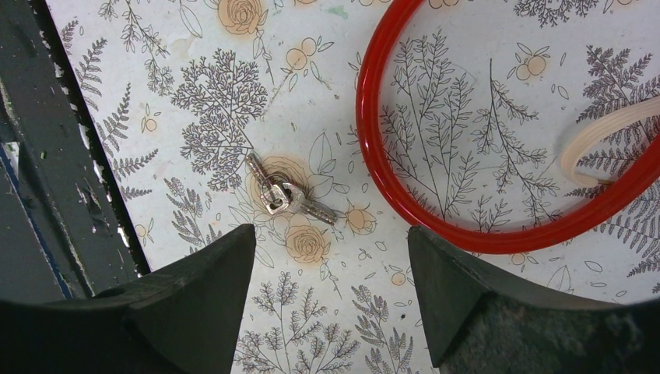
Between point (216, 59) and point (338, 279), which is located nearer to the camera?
point (216, 59)

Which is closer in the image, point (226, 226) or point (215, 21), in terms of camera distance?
point (215, 21)

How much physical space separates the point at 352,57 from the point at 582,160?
0.147 meters

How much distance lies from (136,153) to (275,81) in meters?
0.104

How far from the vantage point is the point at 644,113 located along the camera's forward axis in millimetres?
181

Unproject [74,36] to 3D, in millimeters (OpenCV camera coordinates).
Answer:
(-159, -95, 205)

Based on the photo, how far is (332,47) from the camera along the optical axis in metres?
0.193

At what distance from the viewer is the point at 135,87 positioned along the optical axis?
20.8 centimetres

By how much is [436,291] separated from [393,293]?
0.120 m

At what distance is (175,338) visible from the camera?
0.248ft

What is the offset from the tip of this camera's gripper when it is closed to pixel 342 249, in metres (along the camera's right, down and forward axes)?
(0.007, 0.020, 0.070)

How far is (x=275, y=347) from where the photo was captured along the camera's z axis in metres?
0.240

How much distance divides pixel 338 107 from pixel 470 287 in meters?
0.142

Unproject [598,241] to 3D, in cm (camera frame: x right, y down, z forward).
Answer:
(16.3, 3.1, 20.4)

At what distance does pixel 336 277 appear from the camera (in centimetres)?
22.5

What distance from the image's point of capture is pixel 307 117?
203 millimetres

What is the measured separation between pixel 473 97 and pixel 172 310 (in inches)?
7.25

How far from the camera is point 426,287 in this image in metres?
0.121

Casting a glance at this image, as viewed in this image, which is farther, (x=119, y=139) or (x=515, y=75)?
(x=119, y=139)

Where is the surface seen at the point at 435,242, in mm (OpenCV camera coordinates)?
(35, 18, 116)

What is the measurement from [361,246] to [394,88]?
10.0 cm

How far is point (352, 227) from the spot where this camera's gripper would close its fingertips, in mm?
68

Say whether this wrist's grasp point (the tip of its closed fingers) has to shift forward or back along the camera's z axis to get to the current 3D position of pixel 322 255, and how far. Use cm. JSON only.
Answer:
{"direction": "forward", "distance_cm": 7.2}

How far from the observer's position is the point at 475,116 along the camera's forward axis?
0.195m

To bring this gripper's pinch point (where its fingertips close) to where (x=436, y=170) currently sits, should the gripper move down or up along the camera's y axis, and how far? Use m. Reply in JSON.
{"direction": "up", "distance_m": 0.031}
